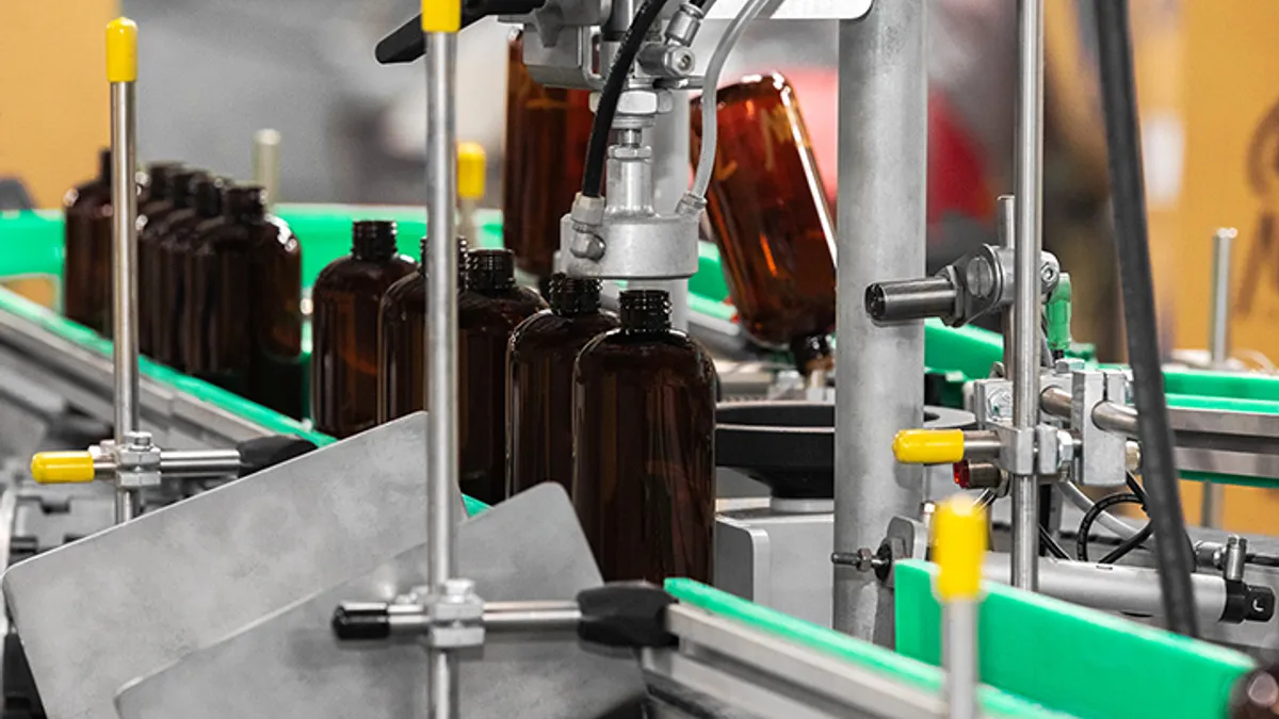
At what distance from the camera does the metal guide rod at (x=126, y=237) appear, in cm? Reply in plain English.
From the viewpoint of this photo, the metal guide rod at (x=126, y=237) is 177.2 centimetres away.
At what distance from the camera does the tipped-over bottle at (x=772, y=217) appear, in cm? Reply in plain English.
From the viewpoint of this photo, the tipped-over bottle at (x=772, y=217) is 206.0 centimetres away.
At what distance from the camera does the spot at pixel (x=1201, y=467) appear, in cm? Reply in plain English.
From the viewpoint of this photo, the spot at pixel (x=1201, y=467) is 183.5 centimetres away.
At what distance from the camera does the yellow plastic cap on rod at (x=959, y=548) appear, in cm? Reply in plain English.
From the viewpoint of this photo, the yellow plastic cap on rod at (x=959, y=548) is 120.1 centimetres away.
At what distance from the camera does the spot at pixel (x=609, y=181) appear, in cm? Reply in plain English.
From the viewpoint of this photo, the spot at pixel (x=609, y=181) is 158.9 centimetres away.
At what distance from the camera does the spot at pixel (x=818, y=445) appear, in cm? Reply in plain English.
From the viewpoint of this photo, the spot at pixel (x=818, y=445) is 176.5 centimetres away.
